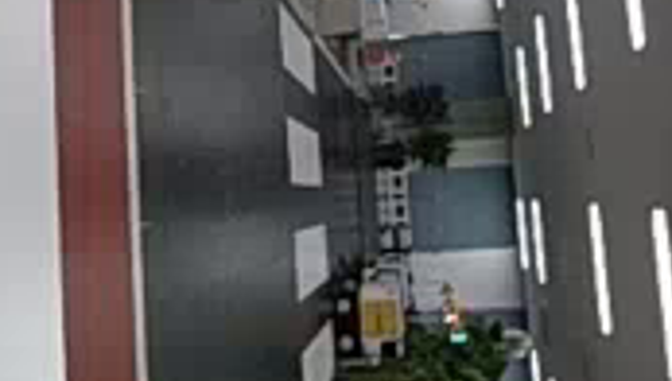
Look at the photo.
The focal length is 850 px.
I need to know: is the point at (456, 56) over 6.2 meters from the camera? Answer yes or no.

yes

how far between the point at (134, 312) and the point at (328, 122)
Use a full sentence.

Going straight from the point at (134, 312) to the point at (328, 122) covers 6.59 meters.

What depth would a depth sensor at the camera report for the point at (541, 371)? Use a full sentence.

The camera is separated from the point at (541, 371) by 10.02 meters.

